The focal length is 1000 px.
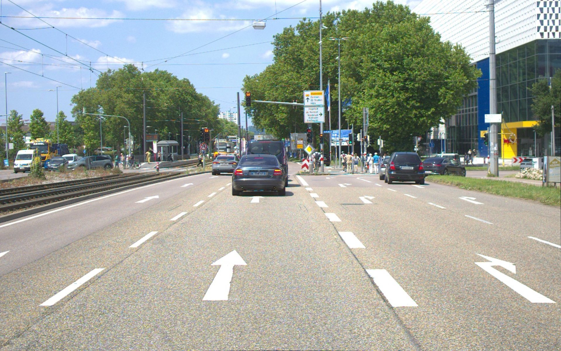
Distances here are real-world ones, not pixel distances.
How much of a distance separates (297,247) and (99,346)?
8.03 metres

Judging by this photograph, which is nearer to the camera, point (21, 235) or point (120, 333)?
point (120, 333)

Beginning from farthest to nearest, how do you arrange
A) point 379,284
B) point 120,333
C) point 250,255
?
point 250,255 → point 379,284 → point 120,333

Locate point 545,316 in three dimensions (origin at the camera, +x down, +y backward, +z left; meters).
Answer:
(1.32, -9.25, -2.47)

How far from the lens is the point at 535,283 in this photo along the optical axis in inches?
453

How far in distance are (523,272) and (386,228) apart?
717cm

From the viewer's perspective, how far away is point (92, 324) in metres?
8.82

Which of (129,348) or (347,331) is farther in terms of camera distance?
(347,331)

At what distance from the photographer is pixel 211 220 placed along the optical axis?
2184 centimetres

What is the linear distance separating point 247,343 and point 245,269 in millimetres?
4895

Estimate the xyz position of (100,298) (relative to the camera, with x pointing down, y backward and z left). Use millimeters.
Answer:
(1280, -10240, 1822)

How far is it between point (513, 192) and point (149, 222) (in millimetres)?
17996

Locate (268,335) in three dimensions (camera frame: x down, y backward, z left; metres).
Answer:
(1.33, -8.21, 0.08)

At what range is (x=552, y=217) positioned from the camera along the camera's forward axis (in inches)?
921

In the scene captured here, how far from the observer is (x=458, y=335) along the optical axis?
27.3 ft

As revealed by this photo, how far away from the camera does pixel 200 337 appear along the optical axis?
825cm

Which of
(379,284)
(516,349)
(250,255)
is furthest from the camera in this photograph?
(250,255)

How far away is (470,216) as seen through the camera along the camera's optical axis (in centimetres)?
2351

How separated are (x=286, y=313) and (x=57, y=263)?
5.14m

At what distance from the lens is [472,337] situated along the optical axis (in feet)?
26.8

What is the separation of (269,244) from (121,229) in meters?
4.12

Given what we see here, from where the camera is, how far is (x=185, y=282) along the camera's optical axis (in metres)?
11.5

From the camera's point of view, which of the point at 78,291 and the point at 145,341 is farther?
the point at 78,291
